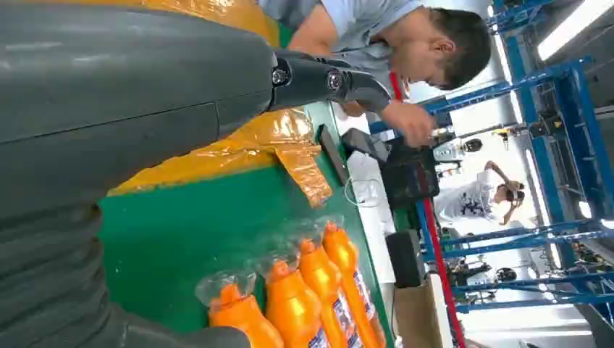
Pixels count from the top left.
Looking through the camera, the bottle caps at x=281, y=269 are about 40.9 centimeters away.
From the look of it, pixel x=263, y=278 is 41.7 centimeters from the camera.
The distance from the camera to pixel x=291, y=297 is 39.7 centimeters.
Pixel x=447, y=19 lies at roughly 74.4 centimeters from the camera.
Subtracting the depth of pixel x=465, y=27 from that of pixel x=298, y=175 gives -20.5 centimeters.
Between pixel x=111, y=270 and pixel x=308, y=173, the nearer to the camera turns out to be pixel x=111, y=270.
